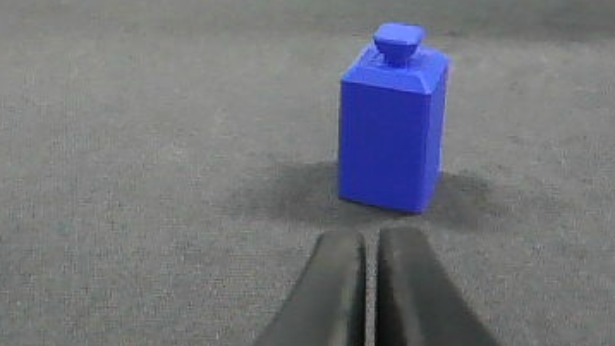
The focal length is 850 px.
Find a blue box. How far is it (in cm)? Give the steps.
Location: (394, 86)
Endpoints: (384, 208), (399, 24)
Span in the image = sqrt((399 - 384)^2 + (208 - 24)^2) = 185 px
Real span ≈ 9.3 cm
Distance from the camera = focal length * real span / span in the image = 850 * 9.3 / 185 = 42.7 cm
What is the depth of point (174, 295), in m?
0.372
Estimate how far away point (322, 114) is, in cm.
52.7
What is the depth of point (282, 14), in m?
0.684
